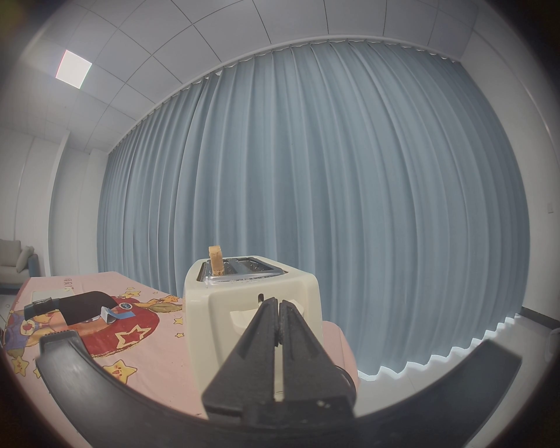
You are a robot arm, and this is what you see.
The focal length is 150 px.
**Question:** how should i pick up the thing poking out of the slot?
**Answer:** pinch it gently and lift straight up

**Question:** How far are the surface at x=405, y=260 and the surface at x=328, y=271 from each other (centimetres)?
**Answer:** 44.0

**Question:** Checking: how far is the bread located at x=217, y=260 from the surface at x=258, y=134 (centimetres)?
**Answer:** 106.7

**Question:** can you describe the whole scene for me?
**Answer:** a black gripper is reaching toward a cream toaster with a slice of bread sticking out of the top. the toaster sits on a table with a pink cartoon-patterned cover, and there's a dark object lying on the left side of it. behind it all is a long blue-grey curtain, with a bit of a sofa visible at the far left.

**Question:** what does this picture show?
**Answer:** a fisheye view of a black gripper in front of a cream toaster on a pink patterned table, with a big blue-grey curtain behind.

